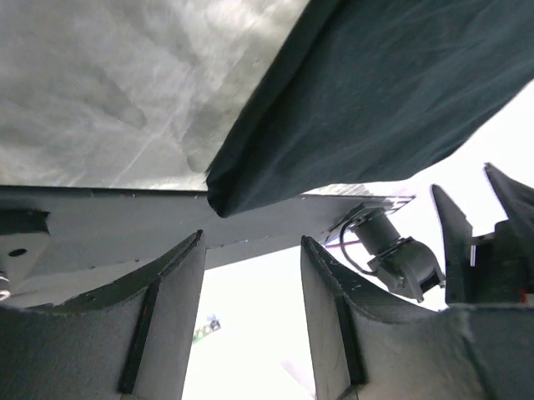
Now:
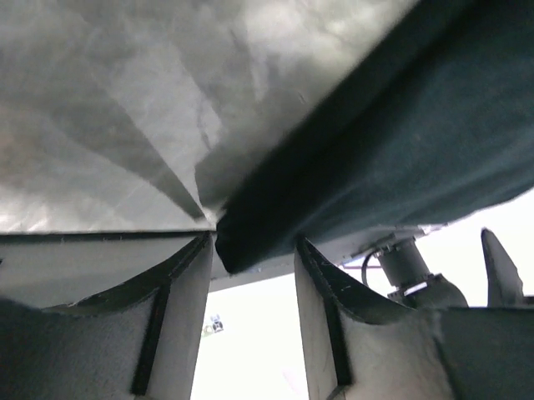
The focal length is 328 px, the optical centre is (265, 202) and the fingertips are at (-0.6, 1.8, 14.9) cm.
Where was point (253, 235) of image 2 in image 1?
[236, 184]
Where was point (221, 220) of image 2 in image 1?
[209, 178]
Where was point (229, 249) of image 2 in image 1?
[219, 200]
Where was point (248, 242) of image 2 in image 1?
[233, 191]
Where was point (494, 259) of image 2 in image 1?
[443, 209]
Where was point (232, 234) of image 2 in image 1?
[221, 187]
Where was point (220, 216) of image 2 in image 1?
[208, 174]
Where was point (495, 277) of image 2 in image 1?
[445, 224]
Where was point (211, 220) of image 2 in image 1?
[201, 180]
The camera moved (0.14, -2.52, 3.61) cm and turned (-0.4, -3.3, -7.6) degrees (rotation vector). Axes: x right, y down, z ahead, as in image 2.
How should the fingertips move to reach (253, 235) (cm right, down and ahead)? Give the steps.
In image 1: (236, 184)
Lens distortion: small
Without the rotation = (236, 184) rotated by (0.4, 3.3, 7.6) degrees = (258, 179)
Shift in y = 179 - 235 = -56 px
Pixels from centre = 179 - 202 = -23 px
Depth = (focal length * move down - pixels from centre * move ahead) / shift = (328 * (-2.52) - (-23) * 3.61) / (-56) = (-826.56 - (-83.03)) / (-56) = -743.53 / (-56) = 13.3 cm
Right of the camera = (x - centre x) * depth / focal length = (253 - 265) * 13.3 / 328 = -0.5 cm
Down from the camera = (y - centre y) * depth / focal length = (235 - 202) * 13.3 / 328 = 1.3 cm
From the fingertips = (right, down, depth) - fingertips = (-0.5, 1.3, 13.3) - (-0.6, 1.8, 14.9) = (0.1, -0.5, -1.6) cm
Would closing now pinch that exact spot? maybe
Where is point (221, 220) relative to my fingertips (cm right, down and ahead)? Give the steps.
In image 1: (209, 178)
Lens distortion: small
Without the rotation = (209, 178) rotated by (0.4, 3.3, 7.6) degrees = (232, 170)
Shift in y = 170 - 220 = -50 px
Pixels from centre = 170 - 202 = -32 px
Depth = (focal length * move down - pixels from centre * move ahead) / shift = (328 * (-2.52) - (-32) * 3.61) / (-50) = (-826.56 - (-115.52)) / (-50) = -711.04 / (-50) = 14.2 cm
Right of the camera = (x - centre x) * depth / focal length = (221 - 265) * 14.2 / 328 = -1.9 cm
Down from the camera = (y - centre y) * depth / focal length = (220 - 202) * 14.2 / 328 = 0.8 cm
From the fingertips = (right, down, depth) - fingertips = (-1.9, 0.8, 14.2) - (-0.6, 1.8, 14.9) = (-1.3, -1.0, -0.7) cm
Would closing now pinch that exact spot? maybe
